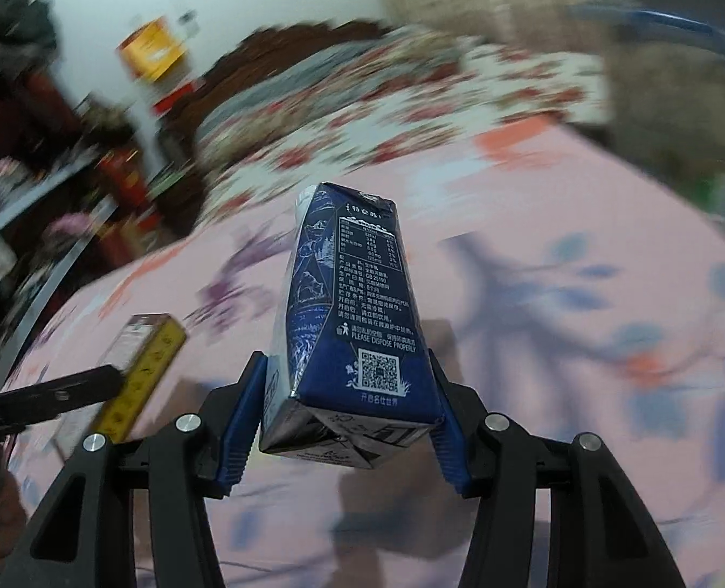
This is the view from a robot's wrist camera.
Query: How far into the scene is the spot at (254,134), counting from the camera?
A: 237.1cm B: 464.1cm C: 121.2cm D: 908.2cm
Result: C: 121.2cm
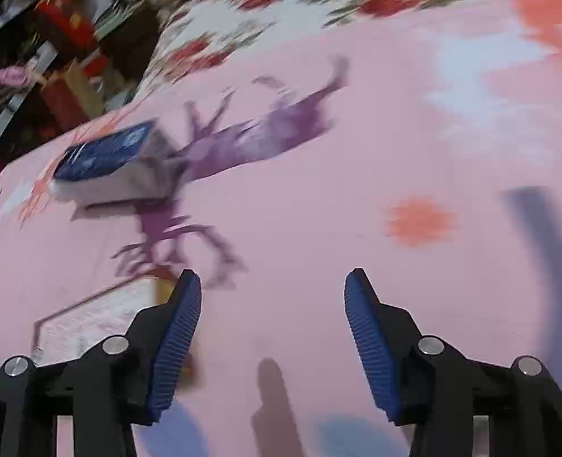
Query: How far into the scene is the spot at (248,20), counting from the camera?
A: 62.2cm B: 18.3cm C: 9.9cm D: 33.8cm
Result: A: 62.2cm
